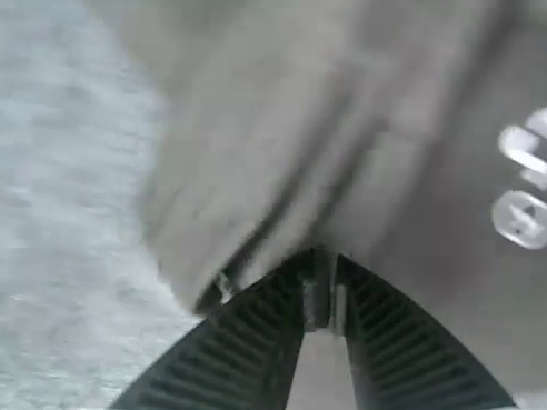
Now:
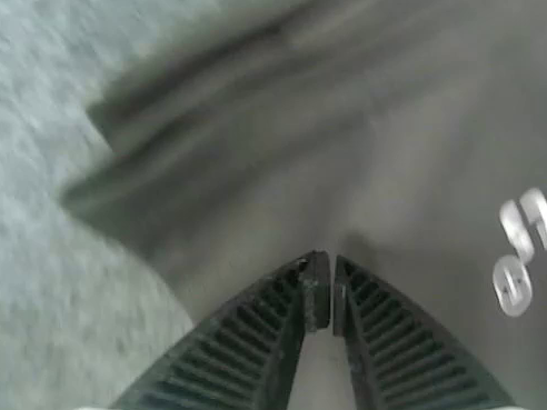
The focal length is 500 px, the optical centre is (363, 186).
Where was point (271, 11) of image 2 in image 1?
out of view
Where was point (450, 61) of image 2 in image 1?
out of view
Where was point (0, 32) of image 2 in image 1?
out of view
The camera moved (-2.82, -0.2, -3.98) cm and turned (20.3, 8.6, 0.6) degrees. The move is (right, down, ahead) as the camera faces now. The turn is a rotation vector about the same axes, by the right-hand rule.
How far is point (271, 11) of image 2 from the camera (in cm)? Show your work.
Match in image 1: out of view, so can't triangulate
Depth by eye ≈ 13.6 cm
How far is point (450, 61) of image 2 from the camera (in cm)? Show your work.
Match in image 1: out of view, so can't triangulate
Depth by eye ≈ 14.2 cm
